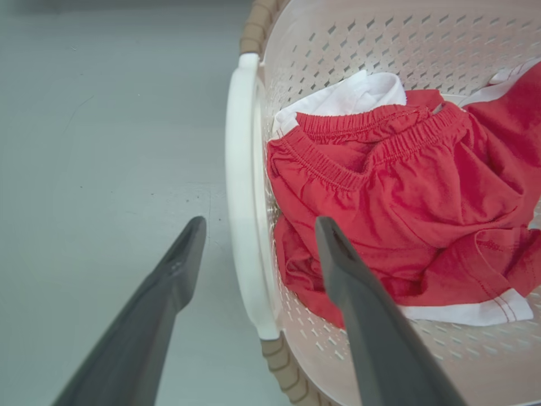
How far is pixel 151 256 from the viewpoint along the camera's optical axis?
24.6cm

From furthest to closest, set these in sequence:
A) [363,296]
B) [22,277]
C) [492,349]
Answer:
1. [22,277]
2. [492,349]
3. [363,296]

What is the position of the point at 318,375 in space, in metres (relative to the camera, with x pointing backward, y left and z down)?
(-0.131, -0.024, 0.084)

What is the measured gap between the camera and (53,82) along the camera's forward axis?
0.247 metres

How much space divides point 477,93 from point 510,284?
162 mm

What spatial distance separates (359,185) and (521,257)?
0.481 feet

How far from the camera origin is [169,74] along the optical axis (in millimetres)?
258

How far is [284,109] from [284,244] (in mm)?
99

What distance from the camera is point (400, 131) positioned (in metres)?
0.196

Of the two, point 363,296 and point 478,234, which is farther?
point 478,234

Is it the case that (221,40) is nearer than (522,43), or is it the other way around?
(522,43)

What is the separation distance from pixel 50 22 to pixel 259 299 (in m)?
0.324

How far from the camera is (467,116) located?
20.9 cm

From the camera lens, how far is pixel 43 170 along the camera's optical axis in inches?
9.53

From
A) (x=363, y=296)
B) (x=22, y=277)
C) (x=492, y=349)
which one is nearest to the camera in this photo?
(x=363, y=296)

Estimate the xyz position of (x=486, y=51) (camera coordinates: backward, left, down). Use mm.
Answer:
(-206, -160, -112)

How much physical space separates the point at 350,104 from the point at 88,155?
232mm

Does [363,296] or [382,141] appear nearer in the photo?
[363,296]

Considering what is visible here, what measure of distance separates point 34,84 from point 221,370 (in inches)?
12.52

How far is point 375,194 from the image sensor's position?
0.650 ft

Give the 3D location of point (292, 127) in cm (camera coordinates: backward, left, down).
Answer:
(-18.9, -1.5, -5.0)

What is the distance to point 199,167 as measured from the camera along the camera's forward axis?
0.257 m

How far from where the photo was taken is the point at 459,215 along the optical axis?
0.636 ft
